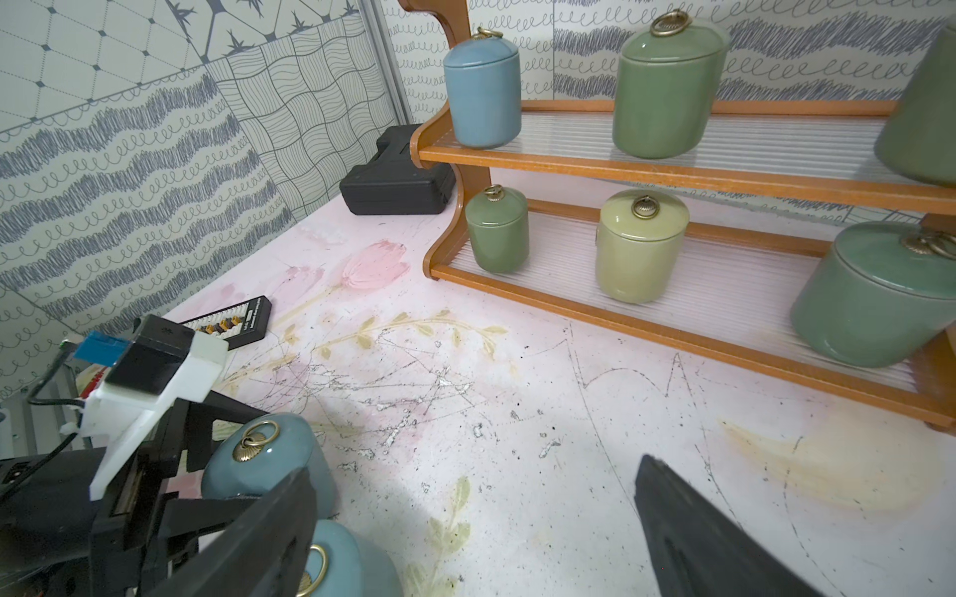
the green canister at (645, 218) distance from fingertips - 291 mm
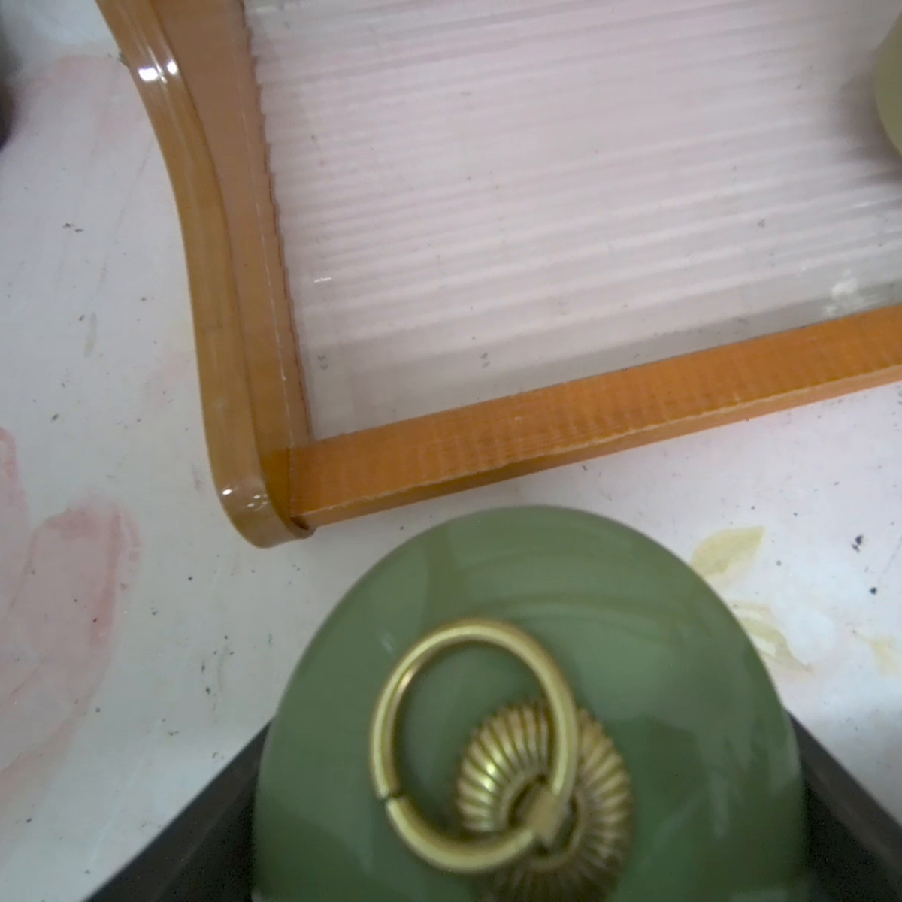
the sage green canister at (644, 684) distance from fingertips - 38 mm
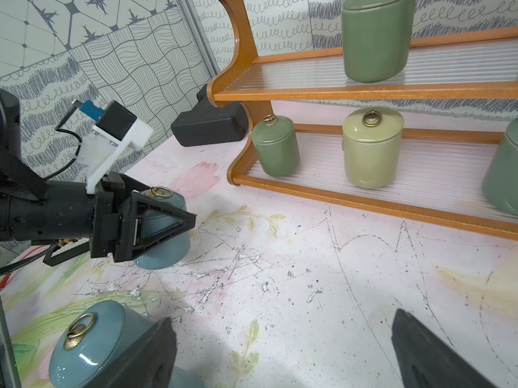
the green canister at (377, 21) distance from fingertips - 272 mm
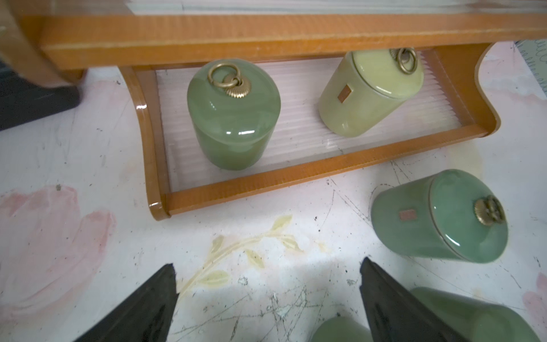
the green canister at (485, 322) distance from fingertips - 195 mm
